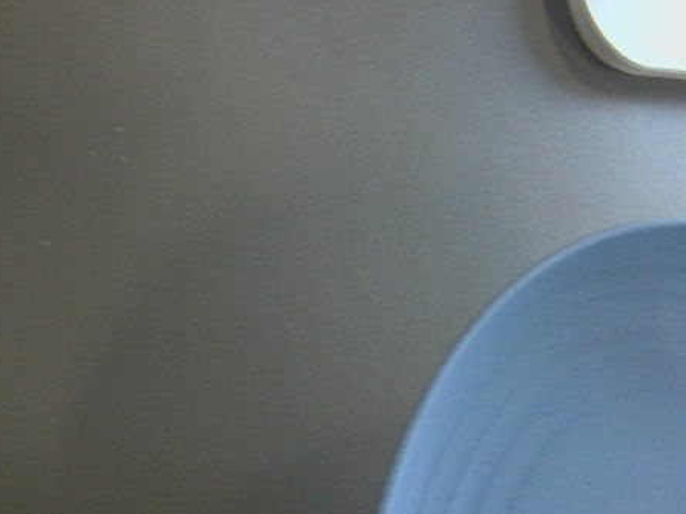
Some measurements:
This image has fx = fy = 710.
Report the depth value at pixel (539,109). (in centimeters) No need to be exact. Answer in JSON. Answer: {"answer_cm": 31}
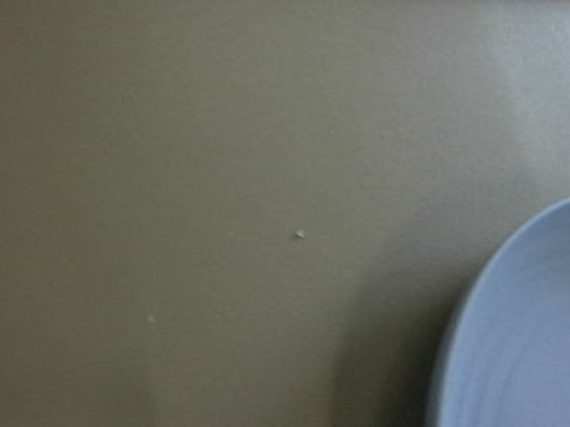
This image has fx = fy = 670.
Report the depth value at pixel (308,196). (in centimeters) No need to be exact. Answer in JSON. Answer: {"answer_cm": 25}
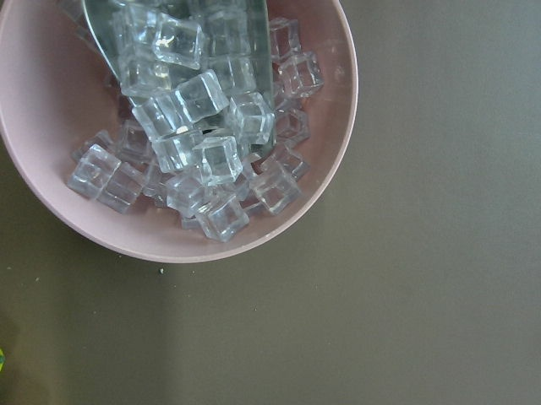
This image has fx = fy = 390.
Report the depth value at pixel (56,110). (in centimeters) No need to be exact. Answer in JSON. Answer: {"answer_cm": 25}
